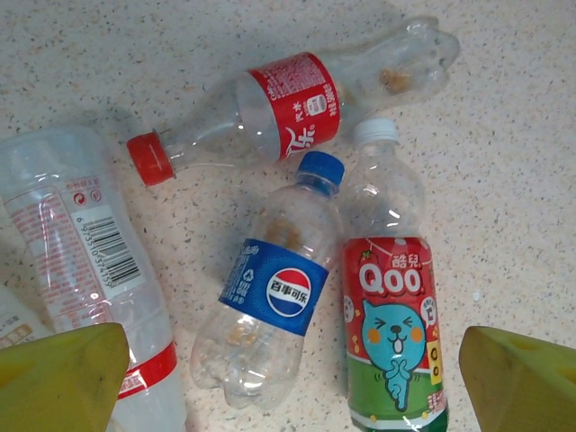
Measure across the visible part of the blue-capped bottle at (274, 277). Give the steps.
Real span ≈ 5.2 cm
Endpoints: (237, 259), (318, 299)
Apparent span = √((318 − 237)² + (299 − 259)²) = 90 px
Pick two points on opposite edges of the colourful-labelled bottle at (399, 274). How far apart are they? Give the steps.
Real span ≈ 5.7 cm
Endpoints: (343, 278), (433, 273)
Apparent span = √((433 − 343)² + (278 − 273)²) = 90 px
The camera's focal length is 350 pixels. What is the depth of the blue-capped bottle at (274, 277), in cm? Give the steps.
Depth = focal length × real span ÷ apparent span = 350 × 5.2 ÷ 90 = 20.2 cm
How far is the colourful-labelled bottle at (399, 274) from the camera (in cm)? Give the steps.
Depth = focal length × real span ÷ apparent span = 350 × 5.7 ÷ 90 = 22.2 cm
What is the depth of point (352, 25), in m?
0.301
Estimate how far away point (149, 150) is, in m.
0.198
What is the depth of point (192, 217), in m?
0.242
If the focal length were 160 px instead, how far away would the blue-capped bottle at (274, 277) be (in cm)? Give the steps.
Depth = focal length × real span ÷ apparent span = 160 × 5.2 ÷ 90 = 9.2 cm
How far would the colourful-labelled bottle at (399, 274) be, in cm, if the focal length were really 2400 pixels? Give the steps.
Depth = focal length × real span ÷ apparent span = 2400 × 5.7 ÷ 90 = 152.0 cm
